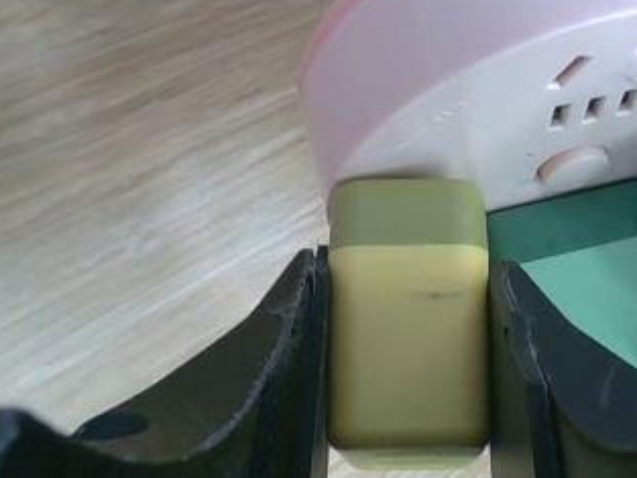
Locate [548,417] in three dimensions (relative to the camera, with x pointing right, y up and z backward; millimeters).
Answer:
(23, -18, -80)

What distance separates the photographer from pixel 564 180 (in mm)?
148

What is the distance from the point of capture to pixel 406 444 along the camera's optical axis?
0.123 metres

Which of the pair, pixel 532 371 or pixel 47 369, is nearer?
pixel 532 371

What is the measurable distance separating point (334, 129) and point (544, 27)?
0.040 metres

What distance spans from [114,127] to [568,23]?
0.643 feet

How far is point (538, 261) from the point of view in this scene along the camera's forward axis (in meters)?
0.150

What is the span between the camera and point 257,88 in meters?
0.299

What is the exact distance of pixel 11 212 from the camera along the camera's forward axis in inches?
10.45

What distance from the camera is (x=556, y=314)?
0.110 meters

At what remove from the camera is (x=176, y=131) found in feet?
0.942

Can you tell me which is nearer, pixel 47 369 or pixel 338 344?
pixel 338 344

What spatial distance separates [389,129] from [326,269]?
0.027 meters

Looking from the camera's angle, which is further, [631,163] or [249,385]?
[631,163]

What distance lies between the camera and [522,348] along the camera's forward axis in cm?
9.8

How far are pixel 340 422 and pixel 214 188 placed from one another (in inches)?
7.22

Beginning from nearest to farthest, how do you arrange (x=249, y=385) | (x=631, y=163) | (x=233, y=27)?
(x=249, y=385) < (x=631, y=163) < (x=233, y=27)

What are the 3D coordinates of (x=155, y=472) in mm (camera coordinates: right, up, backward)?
(-9, -13, -47)

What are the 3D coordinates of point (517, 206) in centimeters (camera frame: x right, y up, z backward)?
(4.0, 0.6, -15.6)

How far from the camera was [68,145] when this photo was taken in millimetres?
270

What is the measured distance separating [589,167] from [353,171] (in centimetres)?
4.5

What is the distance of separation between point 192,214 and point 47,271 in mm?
51

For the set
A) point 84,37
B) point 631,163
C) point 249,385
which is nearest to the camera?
point 249,385
